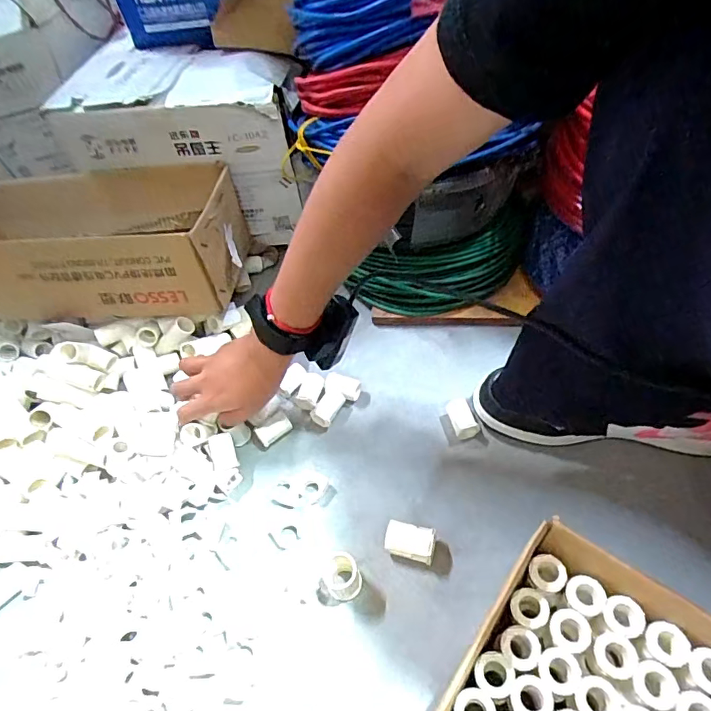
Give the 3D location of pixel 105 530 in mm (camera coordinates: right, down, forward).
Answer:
(-246, 173, 470)

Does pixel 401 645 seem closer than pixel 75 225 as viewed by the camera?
Yes

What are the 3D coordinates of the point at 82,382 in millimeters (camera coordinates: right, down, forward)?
(-319, 31, 556)

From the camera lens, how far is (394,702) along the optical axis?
1.243 feet

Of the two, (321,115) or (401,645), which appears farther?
(321,115)

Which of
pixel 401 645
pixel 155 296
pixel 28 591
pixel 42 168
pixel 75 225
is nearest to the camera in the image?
pixel 401 645

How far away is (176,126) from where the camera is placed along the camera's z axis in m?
0.570

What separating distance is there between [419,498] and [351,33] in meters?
0.447

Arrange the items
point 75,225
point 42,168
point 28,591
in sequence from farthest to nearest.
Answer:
point 42,168
point 75,225
point 28,591

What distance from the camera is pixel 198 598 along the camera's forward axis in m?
0.438

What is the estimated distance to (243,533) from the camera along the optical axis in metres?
0.477

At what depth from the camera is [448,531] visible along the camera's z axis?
45.6 cm

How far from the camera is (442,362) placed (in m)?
0.579

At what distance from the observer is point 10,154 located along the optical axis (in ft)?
2.596

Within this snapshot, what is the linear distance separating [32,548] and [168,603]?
0.160 m

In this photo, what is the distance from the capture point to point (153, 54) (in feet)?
2.188

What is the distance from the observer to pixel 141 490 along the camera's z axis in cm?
48.9

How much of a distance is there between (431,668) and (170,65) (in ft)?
2.482

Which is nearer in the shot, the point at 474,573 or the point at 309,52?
the point at 474,573

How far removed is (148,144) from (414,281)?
1.226ft

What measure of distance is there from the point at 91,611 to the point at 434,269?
1.627 ft

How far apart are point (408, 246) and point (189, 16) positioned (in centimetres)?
43.6

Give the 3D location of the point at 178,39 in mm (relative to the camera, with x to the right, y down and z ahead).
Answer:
(-249, -443, 668)
